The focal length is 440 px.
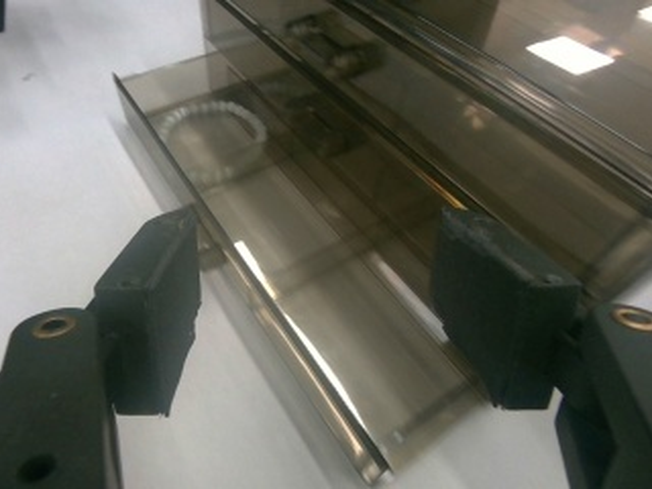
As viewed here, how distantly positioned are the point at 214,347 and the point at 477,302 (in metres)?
0.116

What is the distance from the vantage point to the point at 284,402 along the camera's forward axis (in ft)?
0.537

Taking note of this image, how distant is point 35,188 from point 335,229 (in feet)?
0.512

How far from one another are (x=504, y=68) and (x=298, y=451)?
0.136 meters

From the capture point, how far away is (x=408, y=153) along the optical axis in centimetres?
15.3

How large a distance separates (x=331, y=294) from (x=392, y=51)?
98mm

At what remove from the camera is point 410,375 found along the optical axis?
0.173m

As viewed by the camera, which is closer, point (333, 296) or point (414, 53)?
point (414, 53)

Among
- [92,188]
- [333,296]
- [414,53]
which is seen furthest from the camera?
[92,188]

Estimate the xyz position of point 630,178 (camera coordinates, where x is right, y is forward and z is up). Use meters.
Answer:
(0.067, 0.103, 0.015)

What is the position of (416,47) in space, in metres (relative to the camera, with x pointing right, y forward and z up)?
(0.026, 0.133, 0.058)

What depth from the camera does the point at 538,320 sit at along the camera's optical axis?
0.078 meters

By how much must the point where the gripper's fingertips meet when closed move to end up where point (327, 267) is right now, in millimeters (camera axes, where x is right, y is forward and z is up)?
(2, 86, -4)

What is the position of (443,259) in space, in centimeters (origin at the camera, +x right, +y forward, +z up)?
(2.6, 10.1, -0.3)

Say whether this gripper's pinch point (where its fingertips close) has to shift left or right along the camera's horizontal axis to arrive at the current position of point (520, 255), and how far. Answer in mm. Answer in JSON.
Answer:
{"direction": "right", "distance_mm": 37}

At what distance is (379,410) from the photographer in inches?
6.49

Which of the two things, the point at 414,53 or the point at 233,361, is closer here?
the point at 414,53

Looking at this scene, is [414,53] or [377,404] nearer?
[414,53]

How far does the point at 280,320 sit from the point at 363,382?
0.046 meters

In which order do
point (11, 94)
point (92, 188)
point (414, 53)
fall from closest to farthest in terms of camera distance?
1. point (414, 53)
2. point (92, 188)
3. point (11, 94)

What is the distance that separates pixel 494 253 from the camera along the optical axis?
0.085 m

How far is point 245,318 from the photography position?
18.3 centimetres

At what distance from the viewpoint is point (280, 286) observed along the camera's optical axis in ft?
0.632

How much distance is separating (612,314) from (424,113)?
8.6 centimetres

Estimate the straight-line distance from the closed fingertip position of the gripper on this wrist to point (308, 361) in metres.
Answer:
0.041

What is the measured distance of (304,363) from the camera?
0.477 feet

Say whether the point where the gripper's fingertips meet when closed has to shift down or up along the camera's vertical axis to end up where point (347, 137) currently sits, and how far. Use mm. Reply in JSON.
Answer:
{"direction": "up", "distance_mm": 49}
